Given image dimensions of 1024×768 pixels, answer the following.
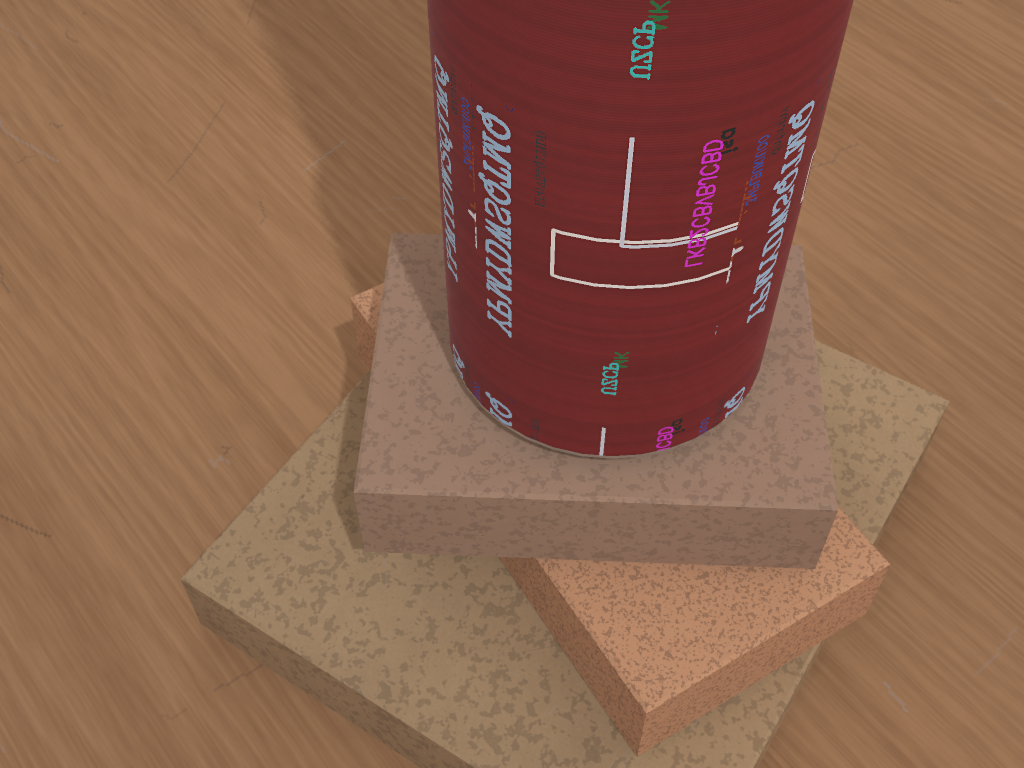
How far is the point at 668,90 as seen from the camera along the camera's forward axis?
0.168 metres

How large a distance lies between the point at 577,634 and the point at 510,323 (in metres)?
0.075

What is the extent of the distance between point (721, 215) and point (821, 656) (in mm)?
148

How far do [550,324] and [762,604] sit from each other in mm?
82

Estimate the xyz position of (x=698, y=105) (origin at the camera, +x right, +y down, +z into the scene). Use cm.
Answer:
(2.6, -3.9, 17.1)

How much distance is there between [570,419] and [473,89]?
72mm

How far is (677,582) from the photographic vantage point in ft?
0.836

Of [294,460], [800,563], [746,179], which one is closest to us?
[746,179]

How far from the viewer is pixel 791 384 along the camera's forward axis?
255 mm

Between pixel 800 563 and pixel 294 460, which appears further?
pixel 294 460

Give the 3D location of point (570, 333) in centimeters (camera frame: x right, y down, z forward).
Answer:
(1.0, -0.9, 21.1)

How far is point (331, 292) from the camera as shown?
370mm

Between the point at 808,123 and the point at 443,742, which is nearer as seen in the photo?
the point at 808,123

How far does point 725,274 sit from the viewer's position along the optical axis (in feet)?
0.666

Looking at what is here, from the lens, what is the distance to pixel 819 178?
1.312 feet

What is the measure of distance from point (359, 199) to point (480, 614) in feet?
0.548

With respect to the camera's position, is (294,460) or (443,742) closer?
(443,742)

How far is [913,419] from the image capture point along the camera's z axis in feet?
1.017

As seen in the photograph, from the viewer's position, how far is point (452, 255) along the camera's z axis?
0.223m

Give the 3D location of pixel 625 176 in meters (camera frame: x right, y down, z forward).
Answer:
(0.017, -0.031, 0.181)

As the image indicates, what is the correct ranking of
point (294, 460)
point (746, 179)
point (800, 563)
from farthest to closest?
point (294, 460) > point (800, 563) > point (746, 179)

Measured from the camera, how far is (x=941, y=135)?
0.412m

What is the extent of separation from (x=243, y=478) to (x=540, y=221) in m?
0.164
